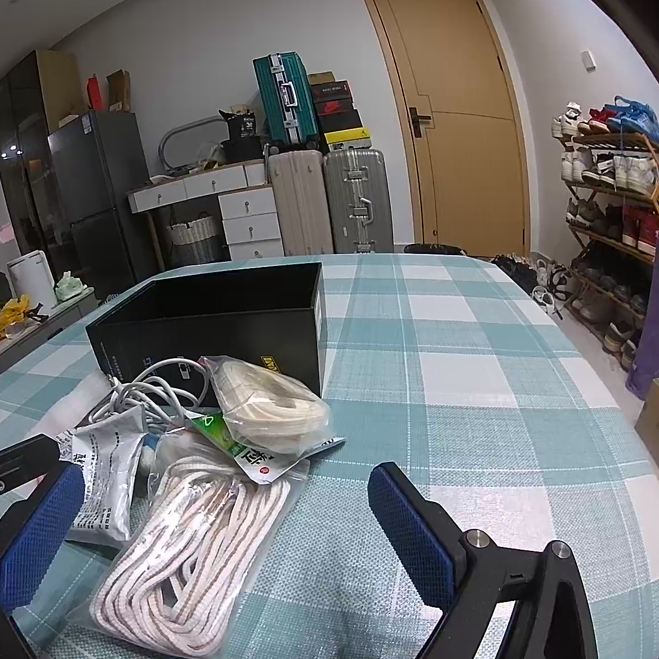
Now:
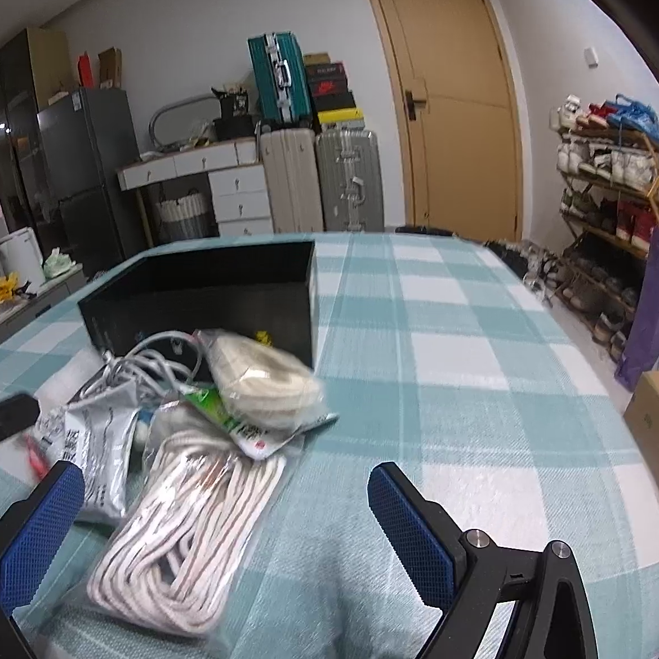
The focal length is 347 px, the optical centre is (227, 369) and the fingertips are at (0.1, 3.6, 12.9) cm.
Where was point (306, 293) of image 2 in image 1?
[311, 317]
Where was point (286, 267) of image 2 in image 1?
[292, 291]
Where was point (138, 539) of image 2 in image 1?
[141, 562]
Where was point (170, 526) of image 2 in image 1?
[174, 550]
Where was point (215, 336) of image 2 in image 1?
[220, 362]
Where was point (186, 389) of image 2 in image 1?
[191, 414]
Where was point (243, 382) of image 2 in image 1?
[247, 407]
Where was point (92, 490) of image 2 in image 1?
[98, 513]
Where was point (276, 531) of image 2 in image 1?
[280, 557]
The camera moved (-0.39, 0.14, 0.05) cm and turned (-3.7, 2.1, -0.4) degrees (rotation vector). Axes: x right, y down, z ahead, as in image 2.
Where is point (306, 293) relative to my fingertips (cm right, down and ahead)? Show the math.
Same point in image 1: (311, 317)
Lens distortion: small
Corrected for the turn = (311, 317) rotated by (3.7, -2.1, 0.4) degrees = (299, 295)
Parallax in x = 299 - 306 = -7 px, too small to triangulate
Depth by eye ≈ 19.5 cm
Right of the camera ≈ 4.6 cm
Down from the camera ≈ -4.4 cm
Offset = (right, down, depth) - fingertips = (4.6, -4.4, 19.5) - (0.1, 3.6, 12.9) = (4.5, -8.0, 6.6) cm
Would closing now pinch that exact spot? no
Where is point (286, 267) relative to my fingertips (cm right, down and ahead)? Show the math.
Same point in image 1: (292, 291)
Lens distortion: small
Corrected for the turn = (292, 291) rotated by (3.7, -2.1, 0.4) degrees = (281, 268)
Parallax in x = 281 - 286 = -5 px, too small to triangulate
Depth by eye ≈ 29.5 cm
Right of the camera ≈ 5.3 cm
Down from the camera ≈ -9.0 cm
Offset = (right, down, depth) - fingertips = (5.3, -9.0, 29.5) - (0.1, 3.6, 12.9) = (5.2, -12.6, 16.6) cm
Would closing now pinch that exact spot? no
